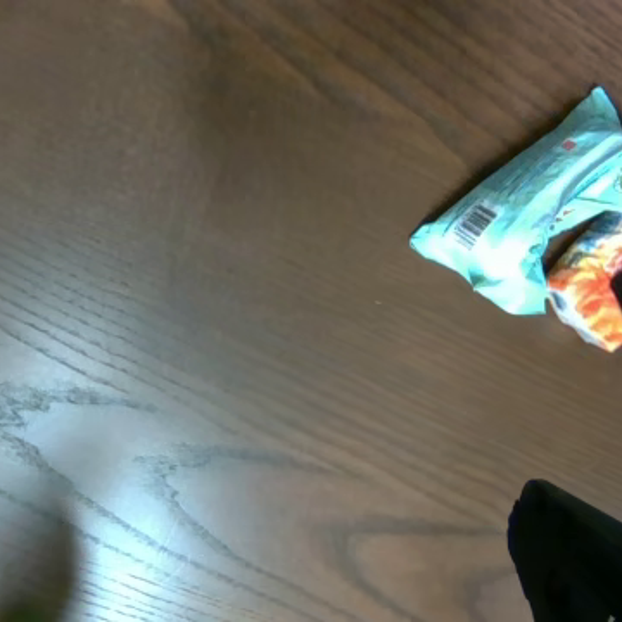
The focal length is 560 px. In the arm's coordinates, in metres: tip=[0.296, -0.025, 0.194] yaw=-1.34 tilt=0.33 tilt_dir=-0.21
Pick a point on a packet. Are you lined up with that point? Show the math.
Packet: pixel (584, 173)
Where the gripper would land: (190, 315)
Error right in the picture ≈ 0.182 m
Error up in the picture ≈ 0.075 m
Picture right, in the arm's axes = (cos(yaw), sin(yaw)) = (cos(-1.34), sin(-1.34)) = (0.229, -0.973)
Picture up, in the arm's axes = (-sin(yaw), cos(yaw)) = (0.973, 0.229)
Move = error right × picture right + error up × picture up = 0.182 × (0.229, -0.973) + 0.075 × (0.973, 0.229) = (0.115, -0.160) m
New position = tip + move = (0.296, -0.025) + (0.115, -0.160) = (0.411, -0.185) m
Length of the move = √(0.115² + (-0.160)²) = 0.197 m
Lined up (within 0.02 m)? 0.197 ≥ 0.02, so no
